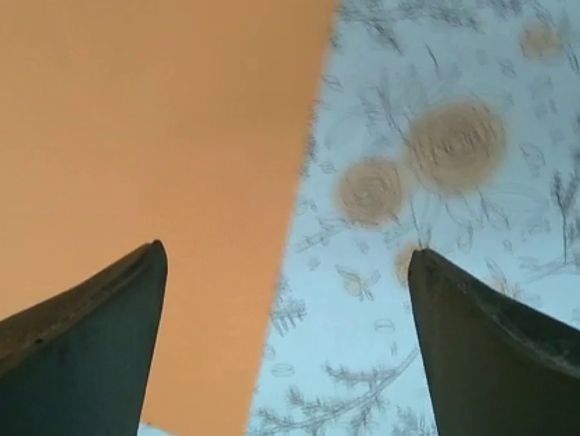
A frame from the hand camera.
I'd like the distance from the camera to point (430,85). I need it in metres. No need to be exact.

roughly 0.23 m

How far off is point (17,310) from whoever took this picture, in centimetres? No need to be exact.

roughly 31 cm

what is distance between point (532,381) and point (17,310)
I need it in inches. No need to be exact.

roughly 12 in

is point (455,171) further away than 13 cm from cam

yes

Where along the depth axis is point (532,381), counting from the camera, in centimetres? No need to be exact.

roughly 7 cm

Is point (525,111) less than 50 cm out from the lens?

yes

